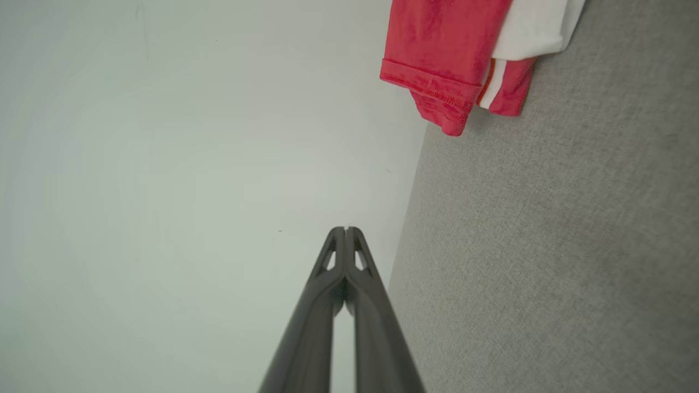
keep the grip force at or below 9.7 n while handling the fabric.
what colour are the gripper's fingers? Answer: dark grey
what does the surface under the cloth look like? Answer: it's a plain grey surface with a slightly speckled, fabric-like texture.
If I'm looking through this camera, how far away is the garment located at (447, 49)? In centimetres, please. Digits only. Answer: 18.4
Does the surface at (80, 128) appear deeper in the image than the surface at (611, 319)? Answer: Yes.
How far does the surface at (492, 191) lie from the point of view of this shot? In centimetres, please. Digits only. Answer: 19.4
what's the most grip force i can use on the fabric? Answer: you can use up to 9.7 n of grip force.
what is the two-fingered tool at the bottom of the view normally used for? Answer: it's normally used for gripping and picking things up.
